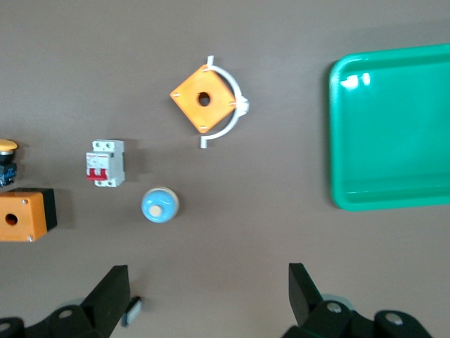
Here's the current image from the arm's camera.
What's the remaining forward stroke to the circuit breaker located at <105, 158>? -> Around 27.7 centimeters to go.
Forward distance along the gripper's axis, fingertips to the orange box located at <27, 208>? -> Looks like 28.9 centimeters.
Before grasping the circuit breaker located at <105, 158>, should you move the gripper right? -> No.
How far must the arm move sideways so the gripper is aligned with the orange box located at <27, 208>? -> Maybe 32.2 centimeters to the left.
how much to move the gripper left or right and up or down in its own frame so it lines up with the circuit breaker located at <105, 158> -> It's 17.9 centimeters to the left and 4.6 centimeters up.
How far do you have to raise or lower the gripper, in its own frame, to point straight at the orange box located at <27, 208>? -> The TCP, moving up or down in the tool frame to center on the orange box located at <27, 208>, needs to go 3.7 centimeters down.
